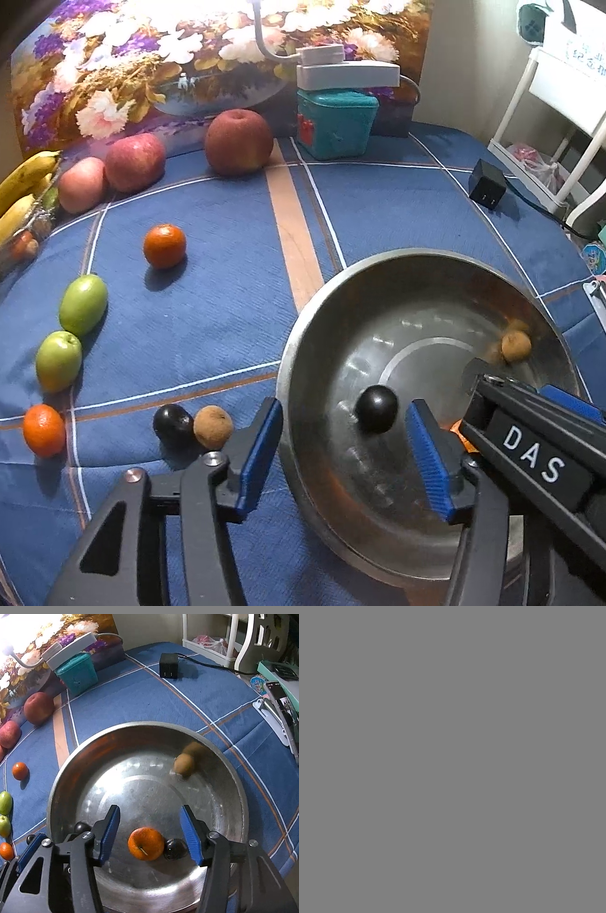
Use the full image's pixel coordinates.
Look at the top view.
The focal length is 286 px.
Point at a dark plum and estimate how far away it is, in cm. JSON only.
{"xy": [377, 409], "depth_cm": 15.7}
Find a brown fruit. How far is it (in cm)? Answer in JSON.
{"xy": [214, 425], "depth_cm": 13.8}
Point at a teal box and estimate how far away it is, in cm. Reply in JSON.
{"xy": [335, 124], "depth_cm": 25.5}
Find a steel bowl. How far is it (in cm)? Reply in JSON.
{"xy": [309, 322], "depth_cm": 15.9}
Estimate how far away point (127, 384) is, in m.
0.15
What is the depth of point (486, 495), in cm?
6.1
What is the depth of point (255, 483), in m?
0.08
